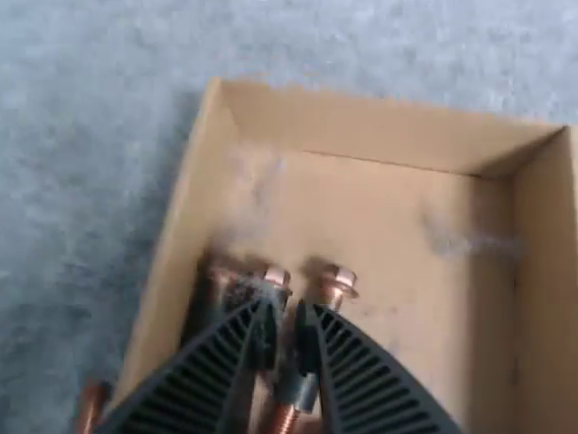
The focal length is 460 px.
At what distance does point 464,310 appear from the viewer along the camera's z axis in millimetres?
213

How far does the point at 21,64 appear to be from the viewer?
27.9 centimetres

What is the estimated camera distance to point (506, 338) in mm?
207

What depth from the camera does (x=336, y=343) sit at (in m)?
0.11

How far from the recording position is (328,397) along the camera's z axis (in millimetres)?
89

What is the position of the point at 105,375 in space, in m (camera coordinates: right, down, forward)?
(-0.080, 0.069, 0.204)

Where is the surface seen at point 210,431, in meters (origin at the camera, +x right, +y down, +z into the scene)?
(-0.014, 0.038, 0.081)

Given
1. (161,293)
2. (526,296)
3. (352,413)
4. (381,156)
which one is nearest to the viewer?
(352,413)

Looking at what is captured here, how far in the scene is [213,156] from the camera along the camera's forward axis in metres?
0.20

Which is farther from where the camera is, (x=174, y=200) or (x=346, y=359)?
(x=174, y=200)

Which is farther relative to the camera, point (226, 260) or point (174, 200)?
point (226, 260)

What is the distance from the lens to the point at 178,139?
0.838 ft

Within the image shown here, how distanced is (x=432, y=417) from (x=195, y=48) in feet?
0.84

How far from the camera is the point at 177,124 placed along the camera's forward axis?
0.852ft

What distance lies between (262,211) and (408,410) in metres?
0.16

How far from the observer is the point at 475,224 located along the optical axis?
23.0 cm

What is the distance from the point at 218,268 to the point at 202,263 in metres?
0.01

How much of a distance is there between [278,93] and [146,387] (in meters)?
0.15

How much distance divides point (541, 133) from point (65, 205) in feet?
0.76

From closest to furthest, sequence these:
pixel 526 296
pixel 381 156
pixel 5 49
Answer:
pixel 526 296 → pixel 381 156 → pixel 5 49

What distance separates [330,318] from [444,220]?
137 millimetres

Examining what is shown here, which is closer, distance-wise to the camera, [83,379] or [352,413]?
[352,413]

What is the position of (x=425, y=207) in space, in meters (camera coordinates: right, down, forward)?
(0.071, -0.005, 0.234)
